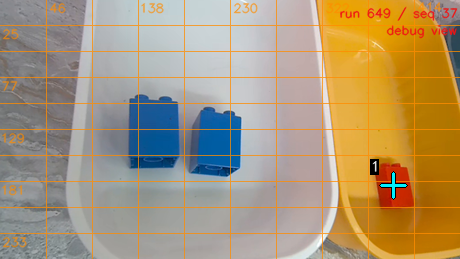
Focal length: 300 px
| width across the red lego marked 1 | 3.6cm |
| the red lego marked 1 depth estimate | 29.6cm |
